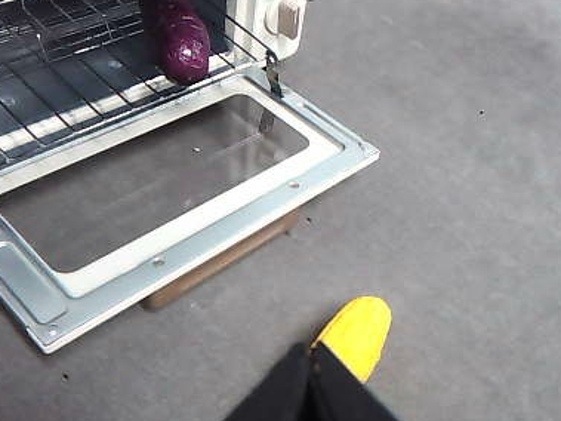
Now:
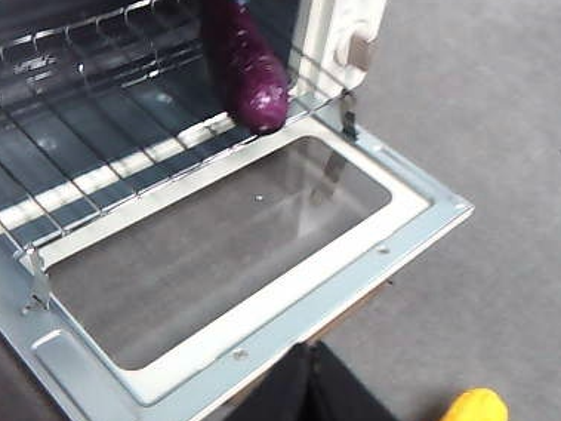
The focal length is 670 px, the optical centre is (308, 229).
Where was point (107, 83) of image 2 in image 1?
[62, 50]
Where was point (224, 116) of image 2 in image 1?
[163, 76]
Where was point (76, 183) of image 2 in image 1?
[29, 129]
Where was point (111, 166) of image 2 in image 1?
[60, 116]
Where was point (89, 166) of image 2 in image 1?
[41, 116]
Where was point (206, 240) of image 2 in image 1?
[147, 183]
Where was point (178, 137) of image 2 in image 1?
[121, 93]
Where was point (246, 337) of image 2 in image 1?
[166, 250]
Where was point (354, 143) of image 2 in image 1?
[280, 100]
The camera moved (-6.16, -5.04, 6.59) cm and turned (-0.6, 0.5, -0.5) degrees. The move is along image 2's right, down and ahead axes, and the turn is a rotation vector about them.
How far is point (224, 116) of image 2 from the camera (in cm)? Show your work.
In image 1: (163, 76)
Lens distortion: small
Without the rotation = (163, 76) rotated by (0.6, -0.5, 0.5) degrees = (158, 67)
Disparity in x = 158 - 224 = -66 px
Pixels from centre = 158 - 308 = -150 px
Depth = (focal length · move right - pixels from centre · move ahead) / disparity = (670 · (-6.16) - (-150) · 6.59) / (-66) = (-4127.2 - (-988.5)) / (-66) = -3138.7 / (-66) = 47.6 cm
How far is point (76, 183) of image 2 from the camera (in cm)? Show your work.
In image 1: (29, 129)
Lens distortion: small
Without the rotation = (29, 129) rotated by (0.6, -0.5, 0.5) degrees = (23, 119)
Disparity in y = 119 - 183 = -64 px
Pixels from centre = 119 - 229 = -110 px
Depth = (focal length · move down - pixels from centre · move ahead) / disparity = (670 · (-5.04) - (-110) · 6.59) / (-64) = (-3376.8 - (-724.9)) / (-64) = -2651.9 / (-64) = 41.4 cm
